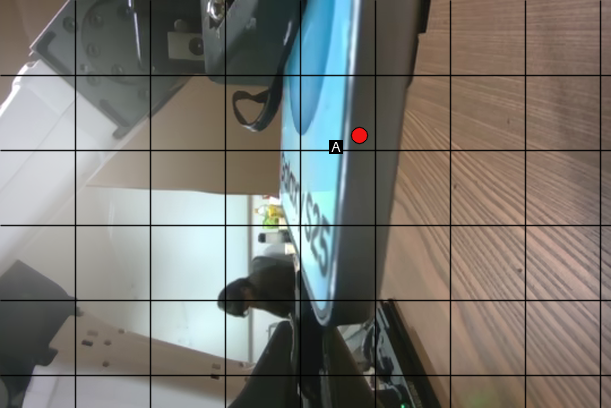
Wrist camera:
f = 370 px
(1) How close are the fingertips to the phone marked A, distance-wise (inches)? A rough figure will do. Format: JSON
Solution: {"value_in": 3}
